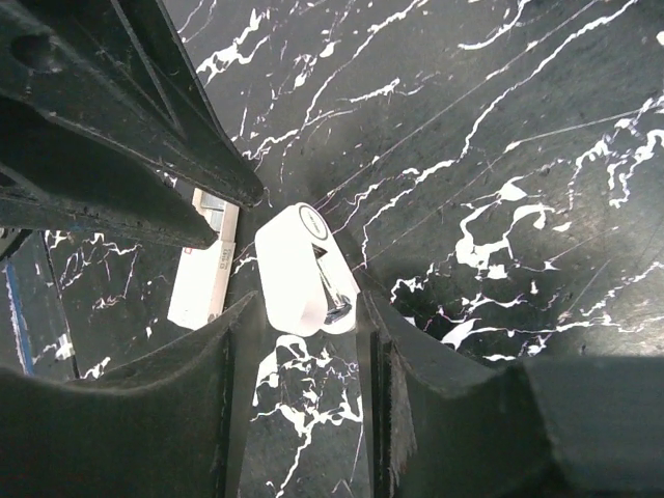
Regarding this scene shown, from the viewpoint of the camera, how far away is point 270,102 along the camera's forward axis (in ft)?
0.784

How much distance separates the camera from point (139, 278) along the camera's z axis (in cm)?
29.3

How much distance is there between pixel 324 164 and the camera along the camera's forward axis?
0.716 ft

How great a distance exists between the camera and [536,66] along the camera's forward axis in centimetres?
16.8

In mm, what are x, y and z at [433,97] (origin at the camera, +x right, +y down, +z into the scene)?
(47, -73, 190)

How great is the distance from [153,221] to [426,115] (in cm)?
12.9

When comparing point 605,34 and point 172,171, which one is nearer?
point 172,171

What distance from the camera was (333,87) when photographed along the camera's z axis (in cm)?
21.7

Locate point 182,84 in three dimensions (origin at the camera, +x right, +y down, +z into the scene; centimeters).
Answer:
(-5.1, -5.7, 13.8)

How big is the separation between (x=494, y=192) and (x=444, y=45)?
74 mm

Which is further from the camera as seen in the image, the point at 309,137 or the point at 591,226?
the point at 309,137

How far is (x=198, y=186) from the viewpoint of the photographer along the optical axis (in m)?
0.130

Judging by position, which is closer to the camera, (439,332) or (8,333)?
(439,332)

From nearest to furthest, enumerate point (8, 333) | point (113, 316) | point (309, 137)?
1. point (309, 137)
2. point (113, 316)
3. point (8, 333)

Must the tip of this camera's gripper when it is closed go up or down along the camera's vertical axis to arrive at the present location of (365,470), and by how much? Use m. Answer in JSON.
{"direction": "down", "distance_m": 0.090}

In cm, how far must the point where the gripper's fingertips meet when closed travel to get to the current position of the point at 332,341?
6.9

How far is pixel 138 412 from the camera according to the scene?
1.92 inches

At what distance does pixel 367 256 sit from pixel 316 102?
0.090 m

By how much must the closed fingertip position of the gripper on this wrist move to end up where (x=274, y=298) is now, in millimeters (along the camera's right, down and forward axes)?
(-17, 3, 30)

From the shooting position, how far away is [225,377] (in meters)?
0.092

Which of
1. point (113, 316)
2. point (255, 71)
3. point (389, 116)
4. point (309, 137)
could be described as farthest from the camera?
point (113, 316)

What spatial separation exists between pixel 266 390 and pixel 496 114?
18.4 cm

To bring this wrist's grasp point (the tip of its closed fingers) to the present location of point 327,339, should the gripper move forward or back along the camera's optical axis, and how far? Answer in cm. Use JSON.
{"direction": "forward", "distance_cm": 6.3}

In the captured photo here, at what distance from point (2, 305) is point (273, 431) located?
1.153 feet

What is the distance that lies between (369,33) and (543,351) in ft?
0.561

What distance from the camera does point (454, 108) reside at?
0.184 meters

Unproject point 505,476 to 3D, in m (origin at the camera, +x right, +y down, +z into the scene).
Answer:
(0.018, 0.023, 0.042)
